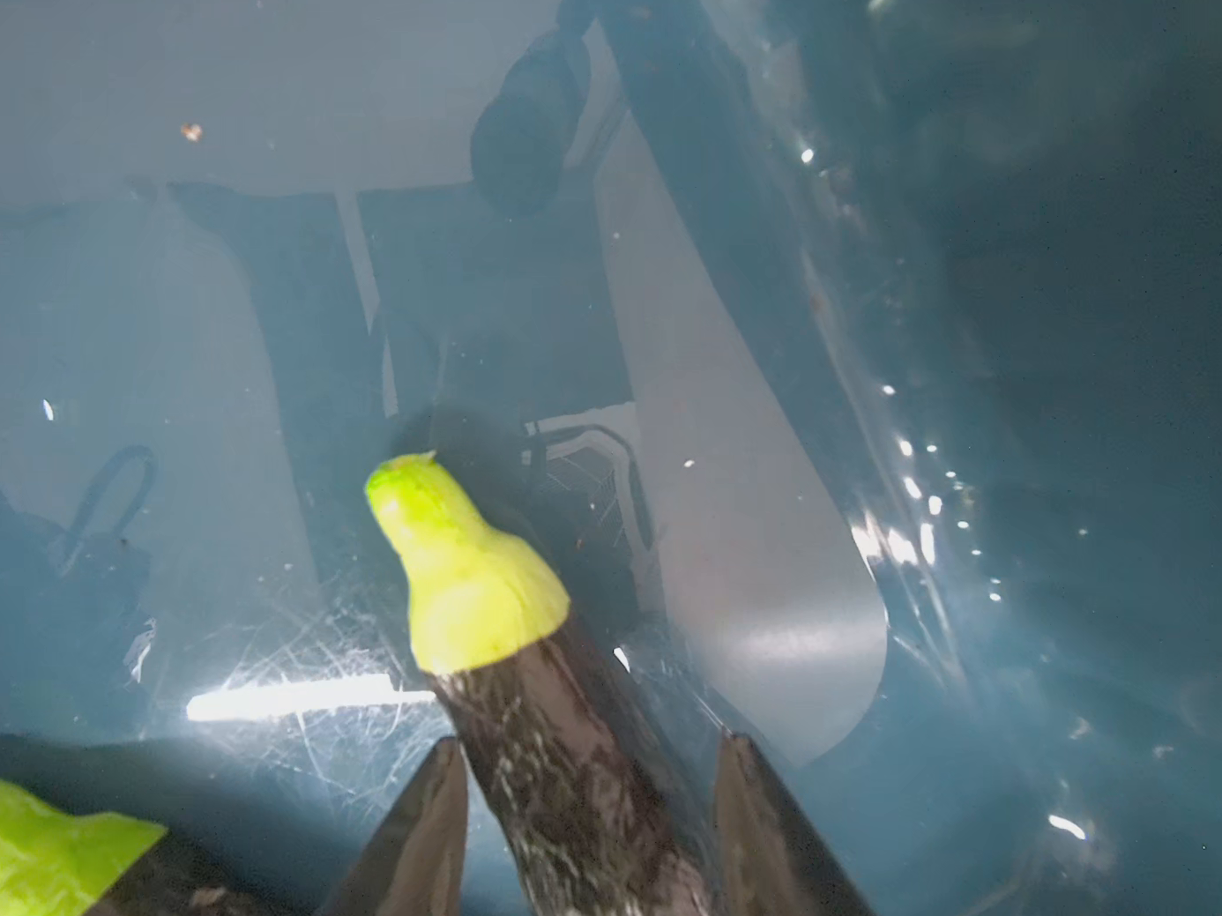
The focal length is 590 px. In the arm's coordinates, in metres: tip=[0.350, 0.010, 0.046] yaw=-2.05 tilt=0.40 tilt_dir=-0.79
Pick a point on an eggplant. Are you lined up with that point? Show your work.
Eggplant: at (567, 761)
Where the gripper would land: (594, 762)
Error right in the image: about -0.005 m
Error up in the image: about 0.002 m
Image right, in the arm's axes = (cos(yaw), sin(yaw)) = (cos(-2.05), sin(-2.05)) = (-0.461, -0.887)
Image up, in the arm's axes = (-sin(yaw), cos(yaw)) = (0.887, -0.461)
Move = error right * image right + error up * image up = -0.005 * (-0.461, -0.887) + 0.002 * (0.887, -0.461) = (0.004, 0.004) m
Goal = tip + move = (0.350, 0.010) + (0.004, 0.004) = (0.354, 0.014) m
Length of the move = sqrt(0.004^2 + 0.004^2) = 0.006 m
Lined up (within 0.02 m)? 0.006 < 0.02, so yes
